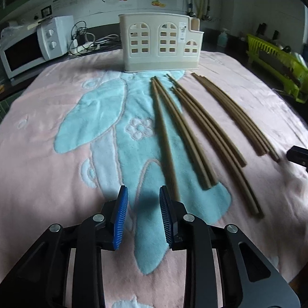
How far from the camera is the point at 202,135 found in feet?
0.599

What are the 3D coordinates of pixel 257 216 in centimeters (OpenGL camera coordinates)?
(11.4, -6.8, -11.8)

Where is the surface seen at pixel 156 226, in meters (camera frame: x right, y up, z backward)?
(0.003, -0.064, -0.117)

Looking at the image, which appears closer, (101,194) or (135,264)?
(135,264)

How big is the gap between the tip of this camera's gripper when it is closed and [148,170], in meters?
0.027

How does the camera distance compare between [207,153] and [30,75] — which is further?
[30,75]

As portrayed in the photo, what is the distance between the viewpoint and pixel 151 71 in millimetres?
294

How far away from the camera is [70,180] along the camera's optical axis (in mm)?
136

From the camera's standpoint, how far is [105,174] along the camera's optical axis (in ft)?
0.474

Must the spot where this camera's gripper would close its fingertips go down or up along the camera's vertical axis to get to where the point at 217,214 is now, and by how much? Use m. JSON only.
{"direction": "down", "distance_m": 0.024}

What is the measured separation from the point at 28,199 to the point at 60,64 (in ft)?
1.736

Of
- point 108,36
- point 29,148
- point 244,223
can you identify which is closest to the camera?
point 244,223

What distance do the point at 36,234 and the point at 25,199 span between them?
0.047 meters

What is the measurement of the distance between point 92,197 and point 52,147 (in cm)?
9.7

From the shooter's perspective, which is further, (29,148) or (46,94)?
(46,94)

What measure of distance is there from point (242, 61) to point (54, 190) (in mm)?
921

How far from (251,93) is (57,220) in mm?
430

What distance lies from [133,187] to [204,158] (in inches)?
3.28

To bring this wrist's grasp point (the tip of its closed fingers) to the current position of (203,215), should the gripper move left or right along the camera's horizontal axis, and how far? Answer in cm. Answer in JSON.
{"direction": "right", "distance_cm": 5.6}

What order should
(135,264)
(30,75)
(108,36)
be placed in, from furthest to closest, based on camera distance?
1. (108,36)
2. (30,75)
3. (135,264)

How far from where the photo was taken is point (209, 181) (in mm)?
141

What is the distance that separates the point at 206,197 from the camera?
0.134m

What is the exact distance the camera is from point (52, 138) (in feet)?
0.554

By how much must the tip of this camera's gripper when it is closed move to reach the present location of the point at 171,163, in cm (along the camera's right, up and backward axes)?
(2.8, 2.5, -2.5)

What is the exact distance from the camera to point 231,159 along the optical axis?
0.529ft

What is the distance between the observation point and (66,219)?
11.1 cm

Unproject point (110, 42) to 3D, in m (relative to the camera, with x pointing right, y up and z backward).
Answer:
(-0.239, 0.655, -0.640)
